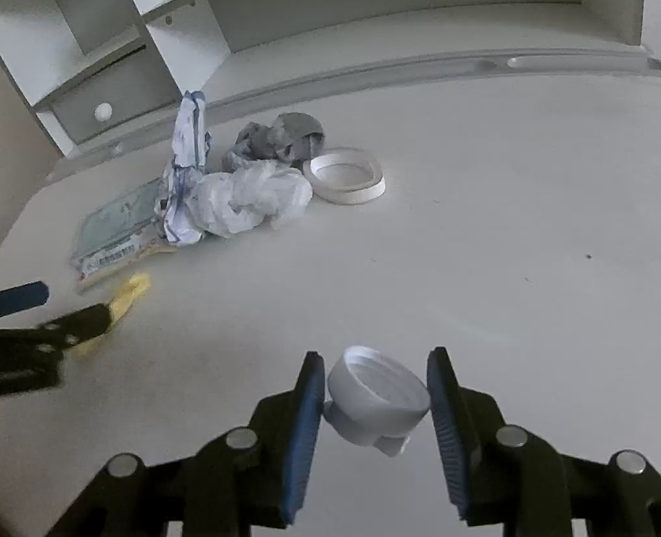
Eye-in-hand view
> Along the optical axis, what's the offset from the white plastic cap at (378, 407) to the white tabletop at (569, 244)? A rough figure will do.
3 in.
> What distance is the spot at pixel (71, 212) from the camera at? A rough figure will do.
14 in.
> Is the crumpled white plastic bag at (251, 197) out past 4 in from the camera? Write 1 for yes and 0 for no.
1
